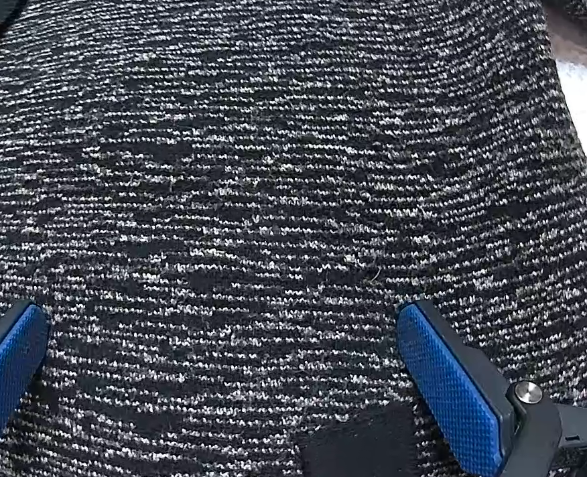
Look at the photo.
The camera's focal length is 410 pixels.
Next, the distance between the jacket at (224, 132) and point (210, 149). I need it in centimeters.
0.7 centimeters
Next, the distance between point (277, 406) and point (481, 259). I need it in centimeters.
6.4 centimeters
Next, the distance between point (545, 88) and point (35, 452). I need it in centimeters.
17.6 centimeters
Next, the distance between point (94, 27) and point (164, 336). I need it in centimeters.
11.9 centimeters
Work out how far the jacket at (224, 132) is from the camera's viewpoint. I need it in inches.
4.5 inches
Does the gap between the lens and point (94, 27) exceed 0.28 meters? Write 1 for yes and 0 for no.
0
